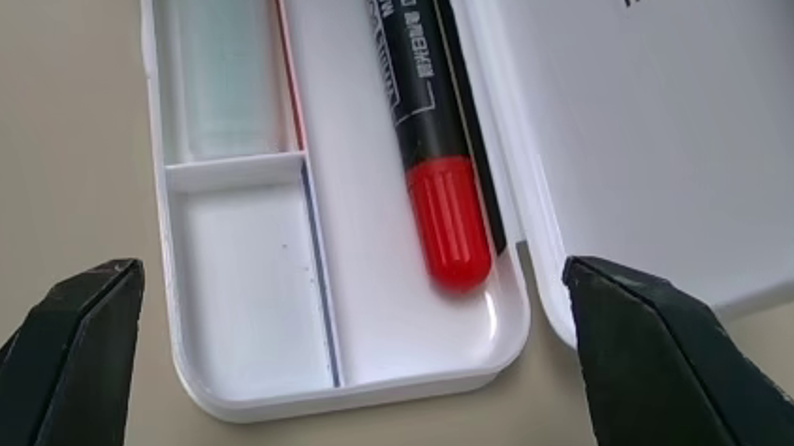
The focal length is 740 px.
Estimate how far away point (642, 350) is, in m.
0.098
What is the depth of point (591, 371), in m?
0.114
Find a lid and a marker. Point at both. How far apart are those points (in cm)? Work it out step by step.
Lid: pixel (687, 51), depth ≈ 14.8 cm
Marker: pixel (441, 170), depth ≈ 19.2 cm
Gap across the image ≈ 4.6 cm
Depth gap = 19.2 - 14.8 = 4.4 cm
Straight-line distance = sqrt(gap across the image^2 + depth gap^2) = sqrt(4.6^2 + 4.4^2) = 6.4 cm
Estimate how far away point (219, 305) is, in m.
0.189
